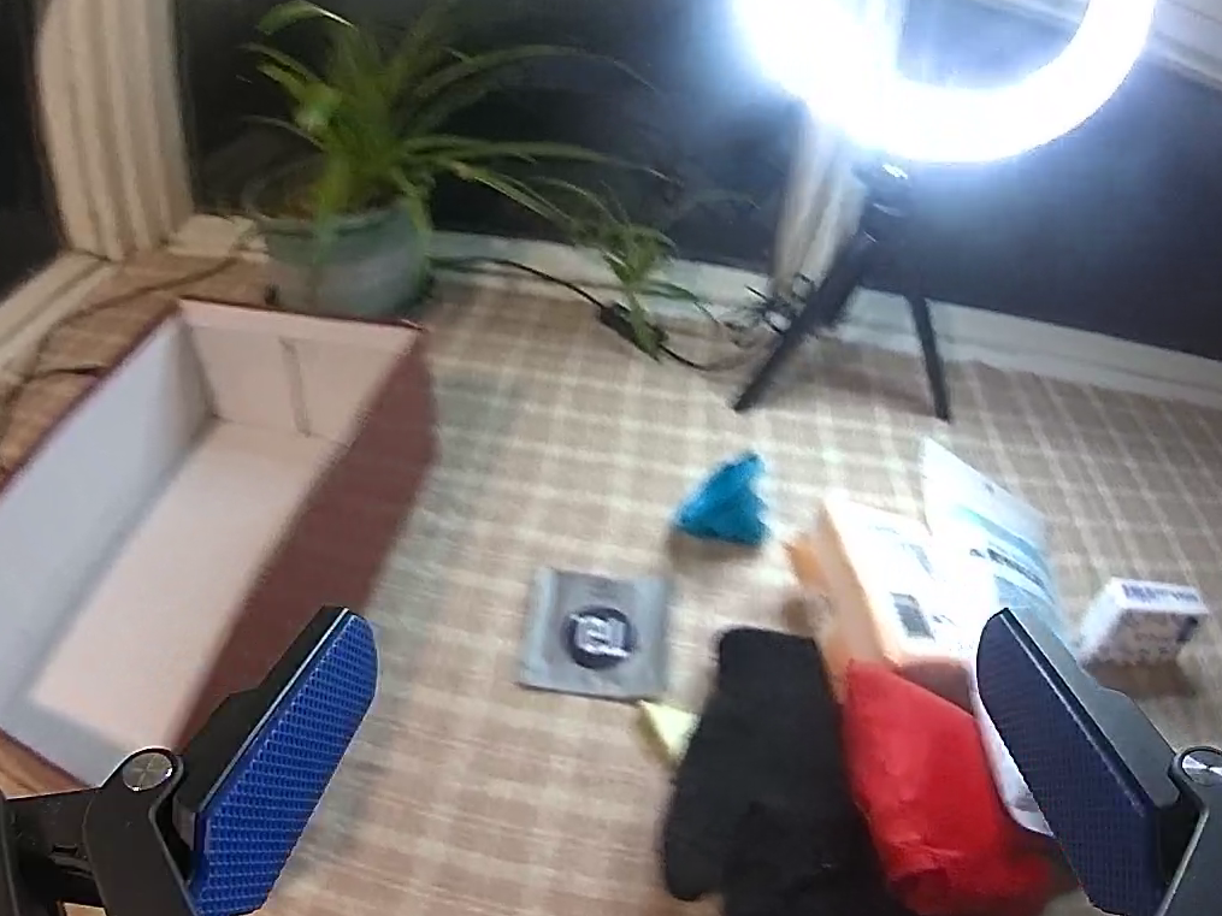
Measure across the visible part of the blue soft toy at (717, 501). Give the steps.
Actual size ≈ 4.9 cm
Edge pixels: (681, 504), (763, 498)
Size in the image = √((763 − 681)² + (504 − 498)²) = 82 px
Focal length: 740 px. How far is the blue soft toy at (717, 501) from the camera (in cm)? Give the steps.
Depth = focal length × actual size ÷ size in the image = 740 × 4.9 ÷ 82 = 44.2 cm
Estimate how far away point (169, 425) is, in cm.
41.3
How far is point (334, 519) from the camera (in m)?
0.316
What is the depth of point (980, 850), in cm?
23.2
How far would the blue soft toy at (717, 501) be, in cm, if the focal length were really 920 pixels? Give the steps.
Depth = focal length × actual size ÷ size in the image = 920 × 4.9 ÷ 82 = 55.0 cm
